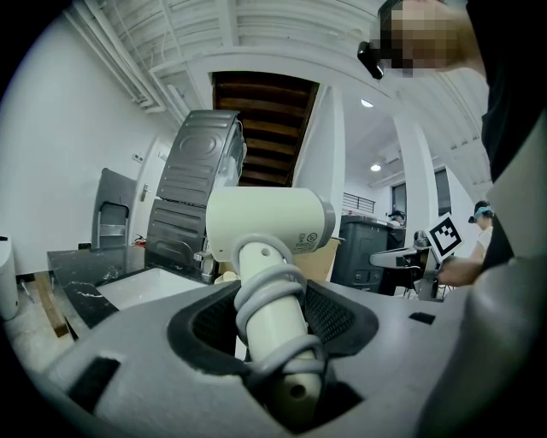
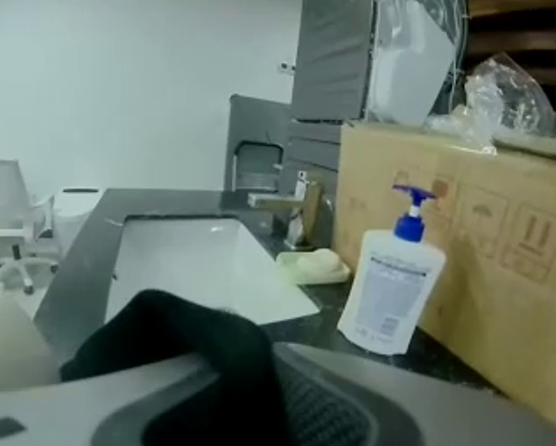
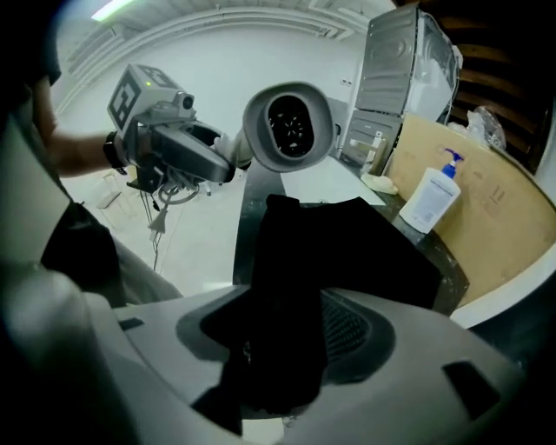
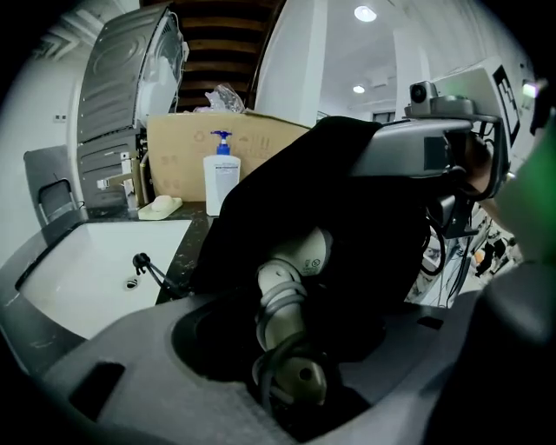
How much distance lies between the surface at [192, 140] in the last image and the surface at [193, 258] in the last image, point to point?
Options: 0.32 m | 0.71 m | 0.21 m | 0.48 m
0.32 m
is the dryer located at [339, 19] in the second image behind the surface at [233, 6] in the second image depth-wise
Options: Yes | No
No
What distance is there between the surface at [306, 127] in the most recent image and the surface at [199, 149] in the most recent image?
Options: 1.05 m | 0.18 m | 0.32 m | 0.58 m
0.32 m
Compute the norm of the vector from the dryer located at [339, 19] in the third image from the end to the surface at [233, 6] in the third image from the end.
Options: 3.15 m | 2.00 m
2.00 m
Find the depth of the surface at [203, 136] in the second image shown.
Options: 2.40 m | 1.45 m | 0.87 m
2.40 m
